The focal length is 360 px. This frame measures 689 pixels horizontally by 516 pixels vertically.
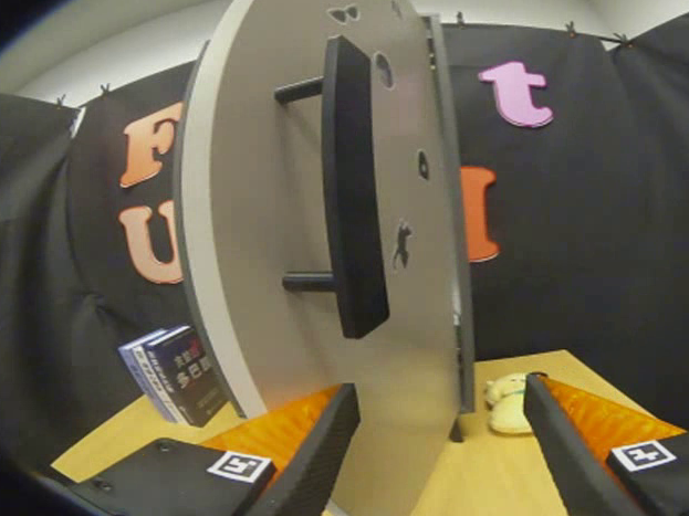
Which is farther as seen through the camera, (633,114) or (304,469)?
(633,114)

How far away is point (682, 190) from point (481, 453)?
40.48 inches

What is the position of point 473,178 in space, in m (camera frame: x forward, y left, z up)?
(0.930, -0.348, 0.256)

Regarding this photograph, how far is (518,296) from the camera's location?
946 millimetres

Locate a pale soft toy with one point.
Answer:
(509,402)

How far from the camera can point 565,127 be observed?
0.865 m

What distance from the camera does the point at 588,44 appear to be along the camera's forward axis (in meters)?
0.806

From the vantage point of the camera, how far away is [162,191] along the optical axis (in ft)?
3.432

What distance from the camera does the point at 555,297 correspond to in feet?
3.028

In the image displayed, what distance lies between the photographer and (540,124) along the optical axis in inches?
34.61

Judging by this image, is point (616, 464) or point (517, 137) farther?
point (517, 137)

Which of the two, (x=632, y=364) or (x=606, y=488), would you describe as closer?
(x=606, y=488)

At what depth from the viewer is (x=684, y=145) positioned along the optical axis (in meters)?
0.675

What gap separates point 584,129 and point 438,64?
28.00 inches

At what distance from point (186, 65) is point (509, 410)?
4.753 ft

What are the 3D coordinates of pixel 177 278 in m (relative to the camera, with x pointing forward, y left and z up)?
(1.072, 0.540, -0.071)

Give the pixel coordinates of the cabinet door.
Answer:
[249,218]

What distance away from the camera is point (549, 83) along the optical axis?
85.5 cm

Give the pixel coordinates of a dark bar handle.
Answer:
(353,190)

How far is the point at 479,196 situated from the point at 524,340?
20.22 inches
